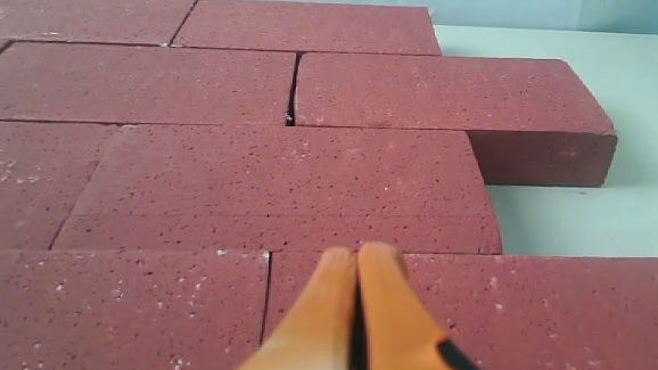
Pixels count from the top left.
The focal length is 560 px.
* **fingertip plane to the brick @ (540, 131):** 10.7 inches
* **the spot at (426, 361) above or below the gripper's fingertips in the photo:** below
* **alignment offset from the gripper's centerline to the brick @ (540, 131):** right 5.1 inches, down 2.5 inches
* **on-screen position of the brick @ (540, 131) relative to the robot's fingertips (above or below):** above
